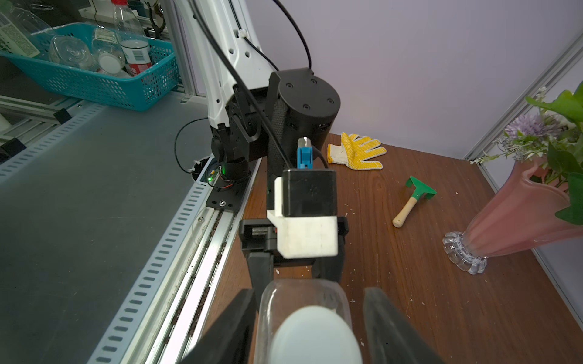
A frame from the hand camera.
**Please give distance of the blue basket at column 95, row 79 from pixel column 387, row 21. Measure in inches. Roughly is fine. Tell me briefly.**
Somewhere around 31 inches.

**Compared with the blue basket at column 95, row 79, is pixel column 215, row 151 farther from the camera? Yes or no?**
no

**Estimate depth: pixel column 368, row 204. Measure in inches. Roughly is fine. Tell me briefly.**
The camera is 21 inches from pixel column 368, row 204.

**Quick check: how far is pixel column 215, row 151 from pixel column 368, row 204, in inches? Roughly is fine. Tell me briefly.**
About 15 inches apart.

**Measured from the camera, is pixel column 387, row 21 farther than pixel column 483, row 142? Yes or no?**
no

